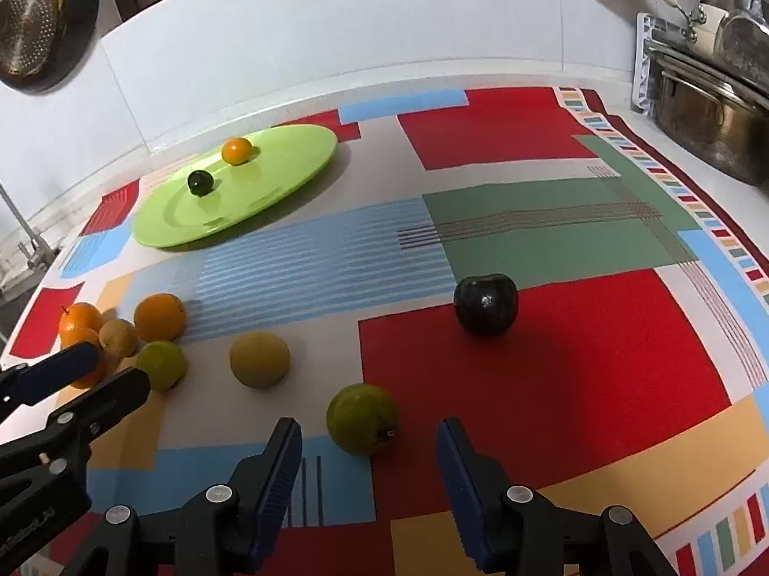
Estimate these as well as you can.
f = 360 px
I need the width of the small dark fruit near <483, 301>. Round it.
3 cm
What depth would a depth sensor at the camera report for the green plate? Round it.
33 cm
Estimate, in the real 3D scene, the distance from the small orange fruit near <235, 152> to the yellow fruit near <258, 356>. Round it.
29 cm
